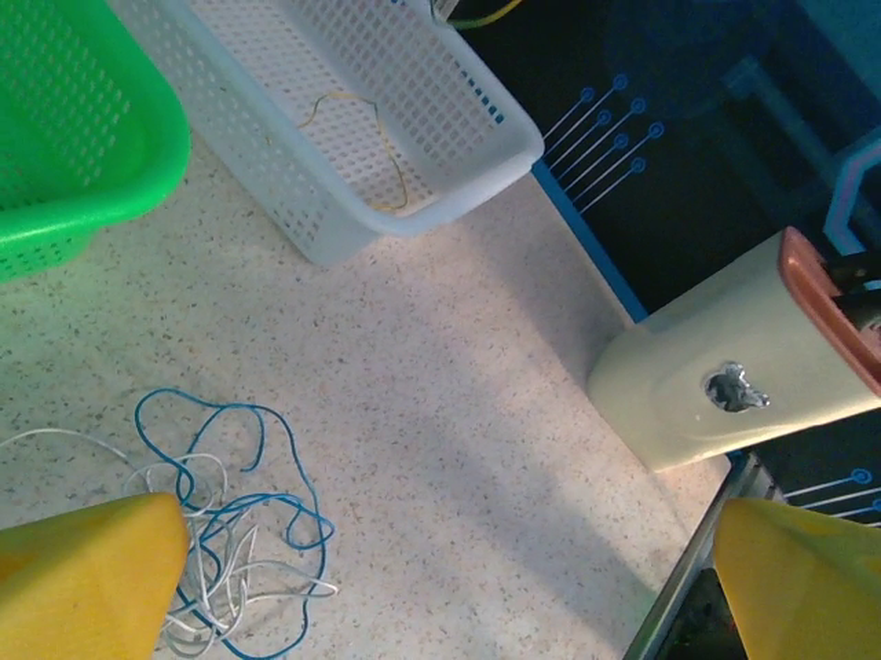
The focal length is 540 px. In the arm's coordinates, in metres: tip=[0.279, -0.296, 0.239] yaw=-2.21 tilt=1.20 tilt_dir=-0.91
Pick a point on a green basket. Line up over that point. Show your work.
Green basket: pixel (92, 123)
Spot straight below the gripper: (163, 643)
Offset right in the image ≈ -0.122 m
Offset up in the image ≈ 0.232 m
Image right, in the arm's axes = (cos(yaw), sin(yaw)) = (cos(-2.21), sin(-2.21)) = (-0.597, -0.803)
Image up, in the arm's axes = (-sin(yaw), cos(yaw)) = (0.803, -0.597)
Move = offset right × image right + offset up × image up = -0.122 × (-0.597, -0.803) + 0.232 × (0.803, -0.597) = (0.259, -0.041) m
Goal = tip + move = (0.279, -0.296) + (0.259, -0.041) = (0.538, -0.337) m
Distance to move = √(0.259² + (-0.041)²) = 0.262 m
Lined up before moving (within 0.02 m)? 0.262 ≥ 0.02, so no
